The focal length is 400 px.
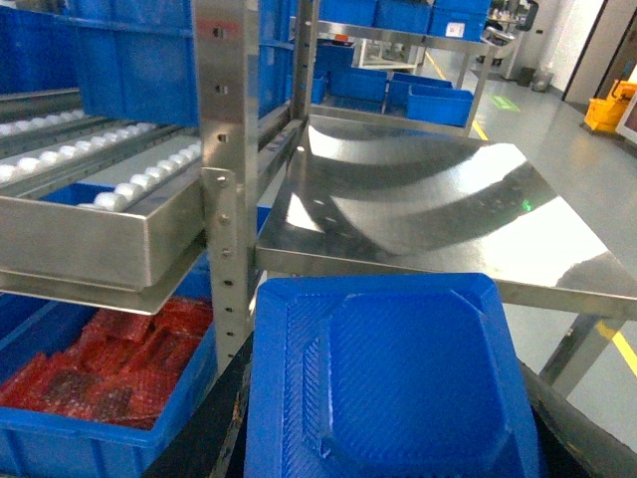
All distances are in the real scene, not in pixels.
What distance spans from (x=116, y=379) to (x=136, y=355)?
0.241ft

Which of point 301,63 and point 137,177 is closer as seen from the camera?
point 137,177

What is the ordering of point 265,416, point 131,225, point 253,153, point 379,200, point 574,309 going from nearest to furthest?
point 265,416, point 131,225, point 253,153, point 574,309, point 379,200

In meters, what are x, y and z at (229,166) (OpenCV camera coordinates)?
(-0.106, -0.090, 0.437)

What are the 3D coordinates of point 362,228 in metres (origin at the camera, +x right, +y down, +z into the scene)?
(0.054, -0.031, 0.611)

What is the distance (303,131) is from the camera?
3.155 ft

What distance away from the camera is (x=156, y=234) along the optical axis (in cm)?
35.6

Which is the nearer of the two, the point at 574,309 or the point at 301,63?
the point at 574,309

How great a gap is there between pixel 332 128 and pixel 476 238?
51.9cm

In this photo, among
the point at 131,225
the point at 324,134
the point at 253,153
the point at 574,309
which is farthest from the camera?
the point at 324,134

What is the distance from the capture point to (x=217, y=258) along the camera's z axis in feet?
1.652

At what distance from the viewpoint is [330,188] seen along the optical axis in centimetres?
71.8

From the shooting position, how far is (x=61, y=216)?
33.4cm

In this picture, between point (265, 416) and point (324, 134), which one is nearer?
point (265, 416)

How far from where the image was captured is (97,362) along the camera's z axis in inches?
31.00

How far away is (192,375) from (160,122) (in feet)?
1.598

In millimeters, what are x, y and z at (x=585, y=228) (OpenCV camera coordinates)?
(440, -35, 681)

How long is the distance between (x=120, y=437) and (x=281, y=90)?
0.849 meters

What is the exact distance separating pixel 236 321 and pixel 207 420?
0.523m

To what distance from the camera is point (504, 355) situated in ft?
0.218

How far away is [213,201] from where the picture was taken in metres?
0.457

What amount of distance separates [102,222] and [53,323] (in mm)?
621

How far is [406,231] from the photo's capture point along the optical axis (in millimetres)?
620
